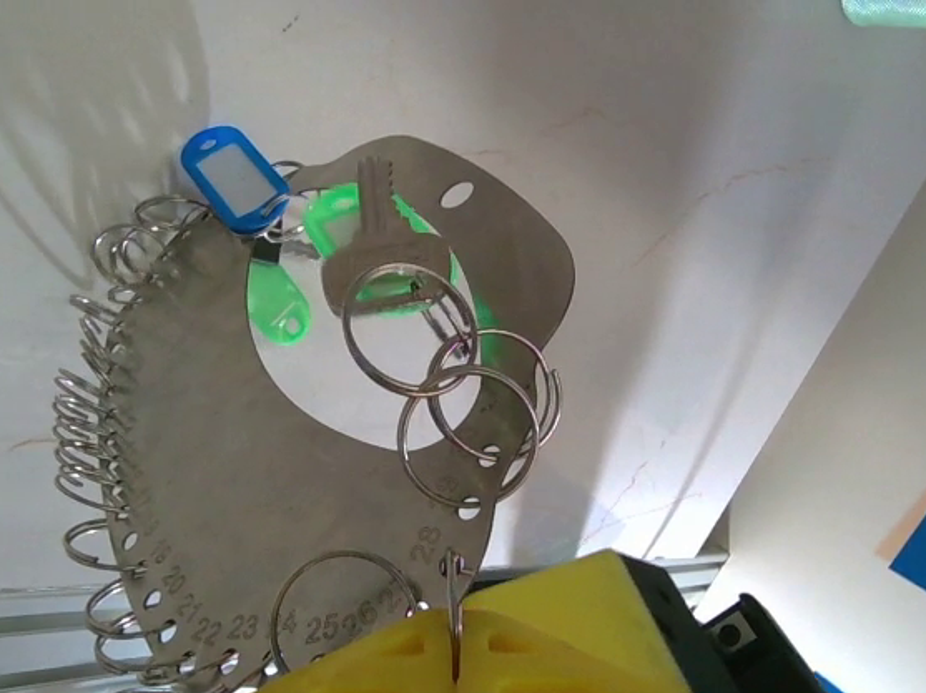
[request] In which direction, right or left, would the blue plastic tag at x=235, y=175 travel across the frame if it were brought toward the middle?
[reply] Right
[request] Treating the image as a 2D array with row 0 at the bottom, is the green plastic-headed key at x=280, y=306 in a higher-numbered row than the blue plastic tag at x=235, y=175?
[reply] No
